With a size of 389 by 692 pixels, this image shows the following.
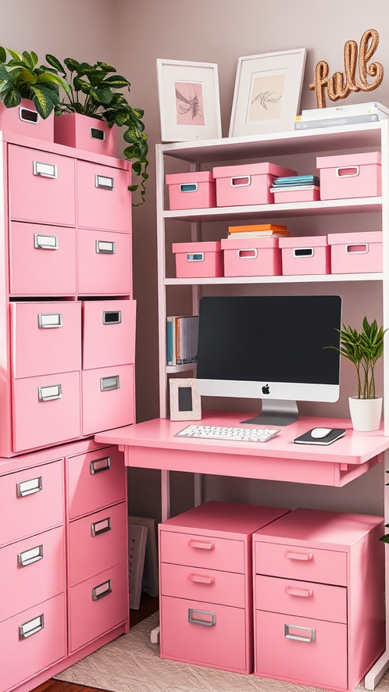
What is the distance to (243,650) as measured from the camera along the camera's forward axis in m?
2.70

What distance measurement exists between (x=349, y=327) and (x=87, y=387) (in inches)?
38.5

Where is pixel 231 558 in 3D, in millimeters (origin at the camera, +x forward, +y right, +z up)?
(2720, 126, -722)

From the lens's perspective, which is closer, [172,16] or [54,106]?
[54,106]

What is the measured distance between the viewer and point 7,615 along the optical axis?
97.6 inches

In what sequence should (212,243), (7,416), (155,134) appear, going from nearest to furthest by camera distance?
1. (7,416)
2. (212,243)
3. (155,134)

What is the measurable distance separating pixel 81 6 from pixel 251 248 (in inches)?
55.6

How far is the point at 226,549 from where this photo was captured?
2.73 m

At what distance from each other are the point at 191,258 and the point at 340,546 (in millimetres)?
1226

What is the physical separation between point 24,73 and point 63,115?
0.33m

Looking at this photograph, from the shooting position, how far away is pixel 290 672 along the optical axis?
104 inches

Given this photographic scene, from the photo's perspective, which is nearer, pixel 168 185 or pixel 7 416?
pixel 7 416

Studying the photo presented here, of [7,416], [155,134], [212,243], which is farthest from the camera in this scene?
[155,134]

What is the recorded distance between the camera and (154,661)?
9.25ft

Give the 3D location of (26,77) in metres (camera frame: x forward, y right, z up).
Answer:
(2.56, -0.53, 0.84)

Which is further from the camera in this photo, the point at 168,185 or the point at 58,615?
the point at 168,185

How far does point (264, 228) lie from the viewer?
9.82 ft

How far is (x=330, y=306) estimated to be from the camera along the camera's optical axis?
2.93 m

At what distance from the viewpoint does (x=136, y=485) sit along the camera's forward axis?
3723mm

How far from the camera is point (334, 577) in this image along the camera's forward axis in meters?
2.56

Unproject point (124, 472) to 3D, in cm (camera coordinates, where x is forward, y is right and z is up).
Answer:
(306, -27, -48)

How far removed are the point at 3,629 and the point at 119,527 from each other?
2.24 ft

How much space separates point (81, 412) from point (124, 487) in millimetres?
410
